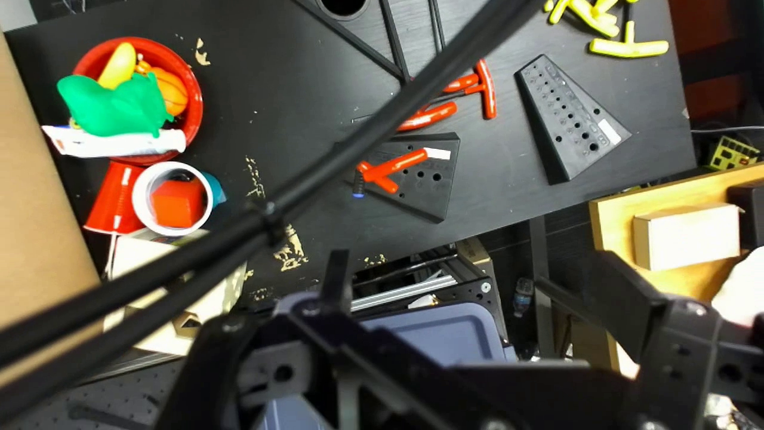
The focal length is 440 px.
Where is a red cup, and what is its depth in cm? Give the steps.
Position in the image: (117, 197)
Edges: (112, 234), (124, 162)
Span in pixels = sqrt((124 - 112)^2 + (234 - 162)^2) = 73 px
True span ≈ 10.2 cm
Depth = focal length * true span / span in pixels = 440 * 10.2 / 73 = 61.5 cm
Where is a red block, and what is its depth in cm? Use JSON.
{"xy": [178, 203], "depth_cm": 56.7}
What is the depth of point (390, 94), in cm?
70.7
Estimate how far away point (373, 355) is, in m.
0.090
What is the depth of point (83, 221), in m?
0.677
